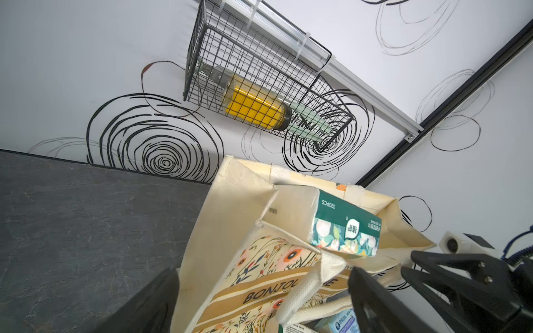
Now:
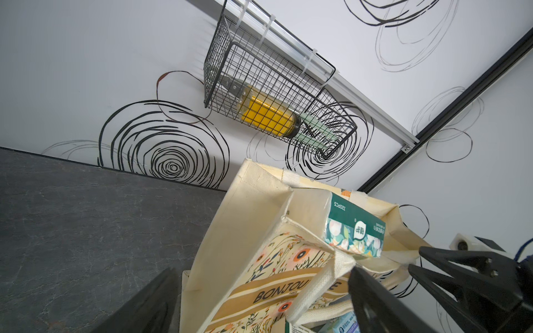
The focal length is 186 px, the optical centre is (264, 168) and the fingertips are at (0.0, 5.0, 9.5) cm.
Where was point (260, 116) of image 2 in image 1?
[246, 108]
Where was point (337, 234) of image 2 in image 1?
[325, 234]
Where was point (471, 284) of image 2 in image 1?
[465, 291]
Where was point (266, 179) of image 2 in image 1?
[248, 177]
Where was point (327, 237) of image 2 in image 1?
[315, 239]
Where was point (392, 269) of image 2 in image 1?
[390, 266]
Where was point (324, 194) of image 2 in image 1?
[311, 192]
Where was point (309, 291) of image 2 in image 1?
[296, 294]
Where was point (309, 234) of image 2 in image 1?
[291, 238]
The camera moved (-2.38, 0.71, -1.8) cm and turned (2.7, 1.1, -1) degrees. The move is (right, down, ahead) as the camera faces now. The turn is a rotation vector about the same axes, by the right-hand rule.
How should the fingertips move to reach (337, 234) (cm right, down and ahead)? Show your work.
In image 1: (325, 234)
Lens distortion: small
With the camera's turn undone = (325, 234) rotated by (-2.7, -1.1, 1) degrees = (321, 245)
Parallax in x = 321 - 337 = -16 px
Pixels from centre = 321 - 264 = 57 px
Depth = (focal length * move right - pixels from centre * move ahead) / parallax = (186 * (-2.38) - 57 * (-1.8)) / (-16) = (-442.68 - (-102.6)) / (-16) = -340.08 / (-16) = 21.3 cm
Right of the camera: about 8.2 cm
Down from the camera: about 7.0 cm
From the fingertips = (right, down, depth) - fingertips = (8.2, 7.0, 21.3) - (0.0, 5.0, 9.5) = (8.2, 2.0, 11.8) cm
Between the fingers? no
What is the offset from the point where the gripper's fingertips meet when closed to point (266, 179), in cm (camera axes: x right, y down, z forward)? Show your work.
In image 1: (248, 177)
Lens distortion: small
With the camera's turn undone = (248, 177) rotated by (-2.7, -1.1, 1) degrees = (244, 186)
Parallax in x = 244 - 266 = -22 px
Pixels from centre = 244 - 264 = -20 px
Depth = (focal length * move right - pixels from centre * move ahead) / parallax = (186 * (-2.38) - (-20) * (-1.8)) / (-22) = (-442.68 - 36) / (-22) = -478.68 / (-22) = 21.8 cm
Right of the camera: about 0.2 cm
Down from the camera: about 1.1 cm
From the fingertips = (right, down, depth) - fingertips = (0.2, 1.1, 21.8) - (0.0, 5.0, 9.5) = (0.2, -3.9, 12.3) cm
Between the fingers? no
